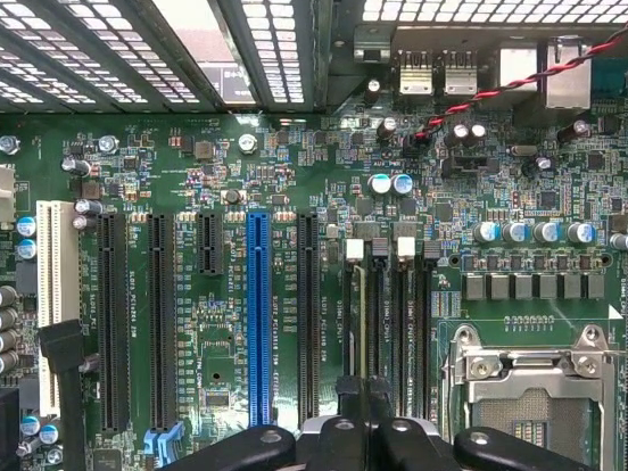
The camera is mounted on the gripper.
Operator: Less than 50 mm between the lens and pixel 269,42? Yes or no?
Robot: No.
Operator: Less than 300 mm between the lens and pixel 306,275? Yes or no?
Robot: Yes.
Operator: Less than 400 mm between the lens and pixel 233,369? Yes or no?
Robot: Yes.
